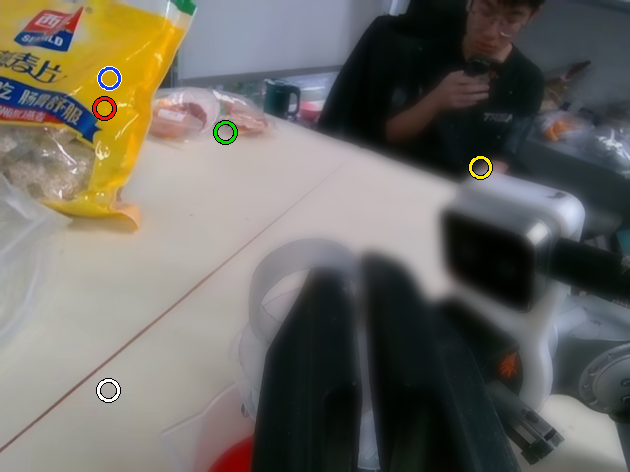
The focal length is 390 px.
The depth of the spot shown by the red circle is 372 millimeters.
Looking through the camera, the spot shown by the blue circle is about 372 millimeters away.
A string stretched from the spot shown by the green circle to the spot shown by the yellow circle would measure 784 millimeters.
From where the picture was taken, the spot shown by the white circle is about 258 millimeters away.
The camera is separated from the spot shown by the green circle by 645 millimeters.
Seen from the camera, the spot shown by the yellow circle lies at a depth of 1114 millimeters.
